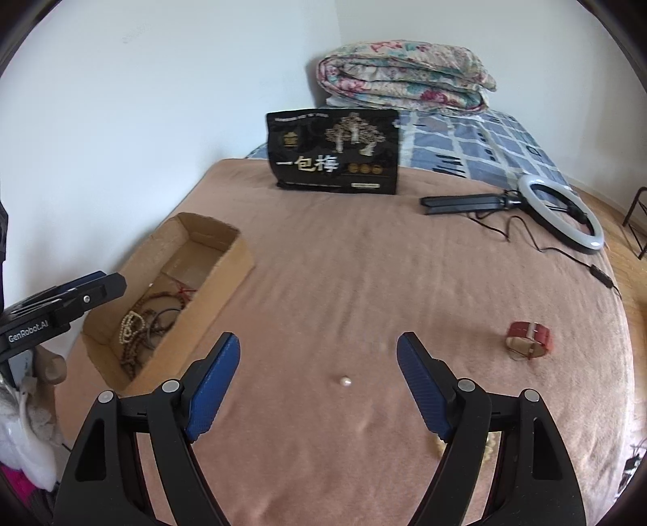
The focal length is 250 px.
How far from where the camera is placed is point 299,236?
0.375 meters

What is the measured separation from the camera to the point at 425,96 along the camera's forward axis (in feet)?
2.476

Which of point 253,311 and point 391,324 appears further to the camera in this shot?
point 253,311

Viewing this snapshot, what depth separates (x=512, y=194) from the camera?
356mm

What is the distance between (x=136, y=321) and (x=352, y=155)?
1.430 feet

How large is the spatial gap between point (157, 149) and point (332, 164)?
1.268 feet

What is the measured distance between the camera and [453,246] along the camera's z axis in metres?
0.321

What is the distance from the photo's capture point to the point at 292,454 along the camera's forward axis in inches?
7.24

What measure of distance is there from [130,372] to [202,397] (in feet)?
0.964

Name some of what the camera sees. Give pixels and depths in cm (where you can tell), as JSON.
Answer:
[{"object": "probable pearl", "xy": [345, 380], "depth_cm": 22.5}, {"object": "red-strapped watch", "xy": [530, 339]}]

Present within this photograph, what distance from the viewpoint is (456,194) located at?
1.290 feet

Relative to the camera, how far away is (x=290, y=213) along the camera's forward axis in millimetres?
416

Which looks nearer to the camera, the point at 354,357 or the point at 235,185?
the point at 354,357

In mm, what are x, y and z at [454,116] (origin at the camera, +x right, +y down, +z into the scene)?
(559, -621, 766)

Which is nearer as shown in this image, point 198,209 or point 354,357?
point 354,357

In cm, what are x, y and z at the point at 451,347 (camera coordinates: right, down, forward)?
(14.3, 8.5, 23.0)

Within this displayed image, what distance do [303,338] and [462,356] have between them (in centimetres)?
17.6

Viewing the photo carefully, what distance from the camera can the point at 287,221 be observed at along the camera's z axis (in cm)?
40.4
